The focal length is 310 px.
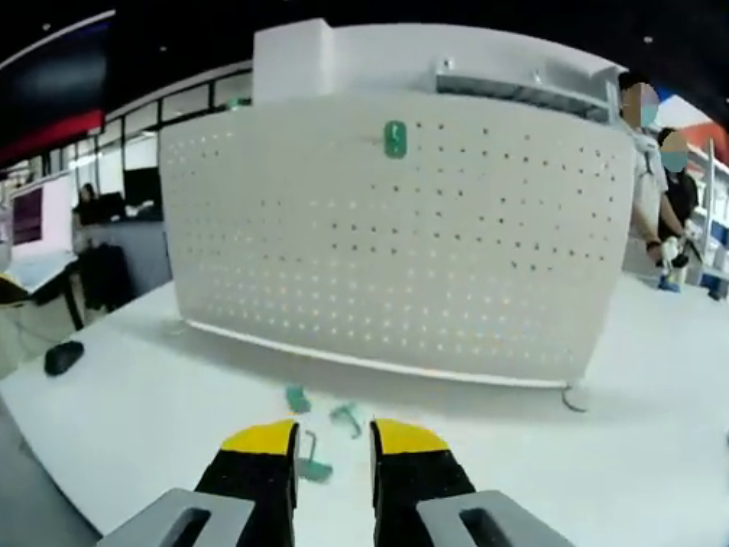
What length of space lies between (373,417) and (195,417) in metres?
0.219

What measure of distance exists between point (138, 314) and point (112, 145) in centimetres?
548.7

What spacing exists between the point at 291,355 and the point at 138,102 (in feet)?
17.522

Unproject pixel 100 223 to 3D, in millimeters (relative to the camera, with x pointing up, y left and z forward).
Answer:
(475, 2365, 1987)

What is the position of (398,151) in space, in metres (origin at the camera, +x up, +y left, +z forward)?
(0.141, -0.041, 0.335)

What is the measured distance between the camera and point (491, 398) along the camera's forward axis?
37.0 cm

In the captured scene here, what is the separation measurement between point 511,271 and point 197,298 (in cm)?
49.9

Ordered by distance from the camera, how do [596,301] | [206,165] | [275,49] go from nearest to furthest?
[596,301], [206,165], [275,49]

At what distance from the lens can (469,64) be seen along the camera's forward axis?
2200mm

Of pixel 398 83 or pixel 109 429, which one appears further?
pixel 398 83

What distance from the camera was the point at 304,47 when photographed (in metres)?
2.232

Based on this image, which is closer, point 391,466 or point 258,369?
point 391,466

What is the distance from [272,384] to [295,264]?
17.0 centimetres

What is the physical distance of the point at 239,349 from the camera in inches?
17.91

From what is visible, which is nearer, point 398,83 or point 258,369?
point 258,369

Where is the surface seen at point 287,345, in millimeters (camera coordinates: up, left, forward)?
(-114, 121, 466)

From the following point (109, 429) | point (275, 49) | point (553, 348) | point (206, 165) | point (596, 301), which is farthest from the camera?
point (275, 49)

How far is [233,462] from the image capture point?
6.8cm

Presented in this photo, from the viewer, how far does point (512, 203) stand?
1.068 feet

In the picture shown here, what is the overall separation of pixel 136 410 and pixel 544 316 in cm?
55.3

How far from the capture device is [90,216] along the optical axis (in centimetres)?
210.7

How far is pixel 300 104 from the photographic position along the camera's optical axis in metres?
0.342

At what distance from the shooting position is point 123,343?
16.52 inches
